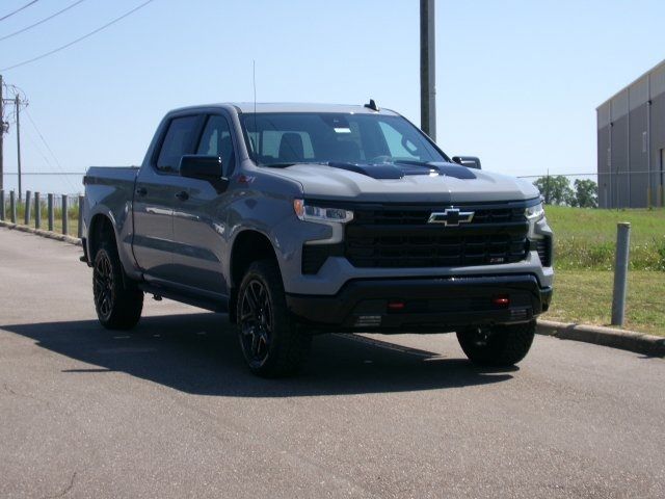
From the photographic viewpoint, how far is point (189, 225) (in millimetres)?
10172

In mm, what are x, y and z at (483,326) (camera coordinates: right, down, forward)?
(1102, 564, 8992)

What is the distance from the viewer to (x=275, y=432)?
7.06m

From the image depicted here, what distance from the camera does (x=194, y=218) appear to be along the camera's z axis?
10.1m

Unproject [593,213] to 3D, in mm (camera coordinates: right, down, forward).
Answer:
(7108, -975, 33562)

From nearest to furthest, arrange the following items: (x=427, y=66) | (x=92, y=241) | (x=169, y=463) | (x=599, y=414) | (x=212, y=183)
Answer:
(x=169, y=463), (x=599, y=414), (x=212, y=183), (x=92, y=241), (x=427, y=66)

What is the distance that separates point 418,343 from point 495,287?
250cm

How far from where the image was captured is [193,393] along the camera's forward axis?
8.36 metres

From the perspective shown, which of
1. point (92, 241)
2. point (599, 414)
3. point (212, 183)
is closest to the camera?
point (599, 414)

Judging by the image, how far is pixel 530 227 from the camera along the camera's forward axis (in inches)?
350

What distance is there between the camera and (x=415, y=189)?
8445mm

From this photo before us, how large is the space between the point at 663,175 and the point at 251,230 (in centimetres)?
4683

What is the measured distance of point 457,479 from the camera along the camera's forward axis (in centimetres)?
601

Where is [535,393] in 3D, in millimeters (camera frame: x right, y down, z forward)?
(1384, 980, 8406)

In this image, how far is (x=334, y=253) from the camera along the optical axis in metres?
8.30

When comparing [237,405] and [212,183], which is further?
[212,183]

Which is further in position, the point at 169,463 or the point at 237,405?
the point at 237,405

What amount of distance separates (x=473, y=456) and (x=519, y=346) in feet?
9.86

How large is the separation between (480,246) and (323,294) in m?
1.20

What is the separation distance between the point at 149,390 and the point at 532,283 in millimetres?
2786

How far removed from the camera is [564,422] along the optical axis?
24.3ft

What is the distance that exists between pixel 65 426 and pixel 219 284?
2683 mm

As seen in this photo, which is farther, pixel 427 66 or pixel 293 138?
pixel 427 66
